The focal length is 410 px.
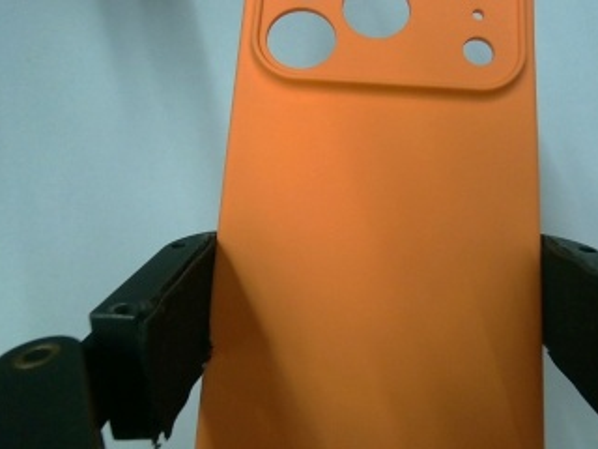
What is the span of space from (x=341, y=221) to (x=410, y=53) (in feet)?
0.129

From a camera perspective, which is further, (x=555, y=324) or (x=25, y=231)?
(x=25, y=231)

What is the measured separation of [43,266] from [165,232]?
4.9 centimetres

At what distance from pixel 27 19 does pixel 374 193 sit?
0.210m

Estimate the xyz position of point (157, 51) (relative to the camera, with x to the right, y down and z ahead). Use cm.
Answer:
(-6.5, -8.0, 19.3)

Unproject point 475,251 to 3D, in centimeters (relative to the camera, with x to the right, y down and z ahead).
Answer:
(3.5, 0.5, 7.8)

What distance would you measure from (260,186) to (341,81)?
28 mm

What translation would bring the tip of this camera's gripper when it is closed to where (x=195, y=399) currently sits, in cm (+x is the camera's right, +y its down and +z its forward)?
(-5.5, 5.6, 3.6)

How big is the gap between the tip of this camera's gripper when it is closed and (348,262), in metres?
0.033

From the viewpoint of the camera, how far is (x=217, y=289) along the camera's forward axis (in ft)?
0.270

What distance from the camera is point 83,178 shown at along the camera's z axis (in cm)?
17.8

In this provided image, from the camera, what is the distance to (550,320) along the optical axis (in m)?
0.076

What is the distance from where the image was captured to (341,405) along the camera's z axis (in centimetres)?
7.6

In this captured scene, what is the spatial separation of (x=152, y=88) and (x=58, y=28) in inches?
2.31

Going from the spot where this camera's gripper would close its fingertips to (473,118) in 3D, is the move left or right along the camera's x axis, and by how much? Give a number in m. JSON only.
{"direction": "right", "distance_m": 0.018}

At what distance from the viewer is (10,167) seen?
0.183m

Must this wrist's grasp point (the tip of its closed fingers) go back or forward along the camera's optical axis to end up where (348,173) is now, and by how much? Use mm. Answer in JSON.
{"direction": "back", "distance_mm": 28}

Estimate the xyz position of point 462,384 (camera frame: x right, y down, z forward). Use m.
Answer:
(0.031, 0.030, 0.074)

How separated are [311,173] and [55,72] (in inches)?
6.65

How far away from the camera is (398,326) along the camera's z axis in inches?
3.02

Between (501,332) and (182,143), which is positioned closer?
(501,332)

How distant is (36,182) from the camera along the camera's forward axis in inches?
7.07

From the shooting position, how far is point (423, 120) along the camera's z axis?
0.083 metres

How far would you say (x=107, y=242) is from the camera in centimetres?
16.9

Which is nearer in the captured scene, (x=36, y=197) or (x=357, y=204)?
(x=357, y=204)
